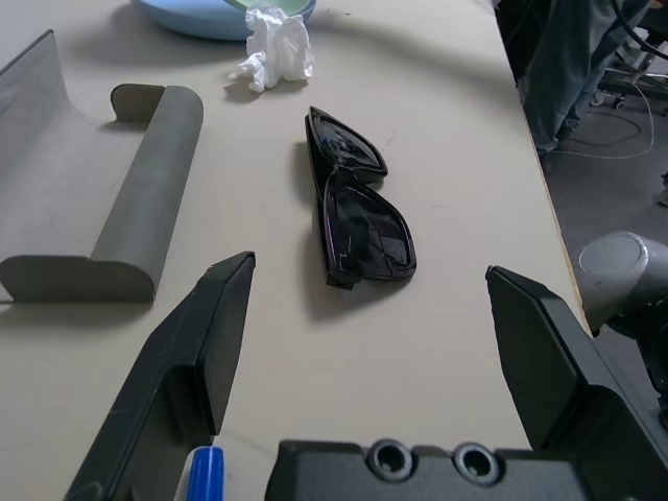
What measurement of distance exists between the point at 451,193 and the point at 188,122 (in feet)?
0.556

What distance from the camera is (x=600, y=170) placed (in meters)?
1.760

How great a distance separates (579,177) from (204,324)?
1.955 m

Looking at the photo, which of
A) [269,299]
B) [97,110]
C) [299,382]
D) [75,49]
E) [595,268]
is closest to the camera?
[299,382]

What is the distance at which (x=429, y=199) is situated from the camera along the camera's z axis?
0.256 metres

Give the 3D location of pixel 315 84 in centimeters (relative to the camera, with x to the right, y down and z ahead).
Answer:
(-1.6, -14.8, 35.7)

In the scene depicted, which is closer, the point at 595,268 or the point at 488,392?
the point at 488,392

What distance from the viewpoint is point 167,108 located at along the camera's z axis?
0.800 feet

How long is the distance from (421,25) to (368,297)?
1.407 feet

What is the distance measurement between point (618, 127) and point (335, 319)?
2.468 m

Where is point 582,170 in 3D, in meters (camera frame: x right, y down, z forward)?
(1.067, -0.357, 1.744)

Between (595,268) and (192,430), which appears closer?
(192,430)

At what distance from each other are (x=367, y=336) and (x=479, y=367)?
4.9cm

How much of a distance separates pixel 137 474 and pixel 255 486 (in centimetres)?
8.2

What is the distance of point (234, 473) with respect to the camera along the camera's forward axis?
0.136 metres

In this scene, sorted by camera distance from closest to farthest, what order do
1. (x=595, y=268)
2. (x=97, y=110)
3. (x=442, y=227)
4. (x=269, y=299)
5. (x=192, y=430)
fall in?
(x=192, y=430) → (x=269, y=299) → (x=442, y=227) → (x=97, y=110) → (x=595, y=268)

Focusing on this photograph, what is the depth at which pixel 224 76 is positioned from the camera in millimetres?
348

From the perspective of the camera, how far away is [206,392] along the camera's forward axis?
82 millimetres

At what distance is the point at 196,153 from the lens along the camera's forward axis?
0.263 meters

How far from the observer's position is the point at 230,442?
0.143 meters

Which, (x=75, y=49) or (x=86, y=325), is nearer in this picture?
(x=86, y=325)

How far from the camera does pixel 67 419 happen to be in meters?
0.142

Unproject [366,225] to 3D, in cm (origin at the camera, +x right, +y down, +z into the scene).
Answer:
(1.7, -1.4, 20.9)
